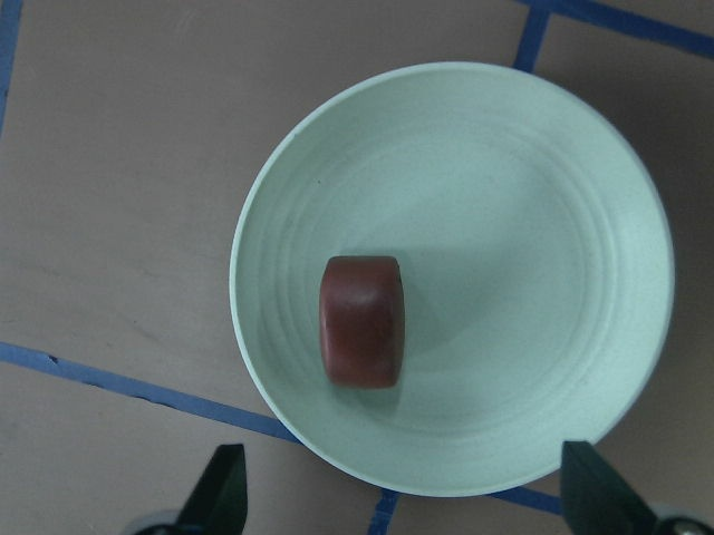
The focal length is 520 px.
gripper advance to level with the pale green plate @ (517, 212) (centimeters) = 9.6
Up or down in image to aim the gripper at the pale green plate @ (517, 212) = up
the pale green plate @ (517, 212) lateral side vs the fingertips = right
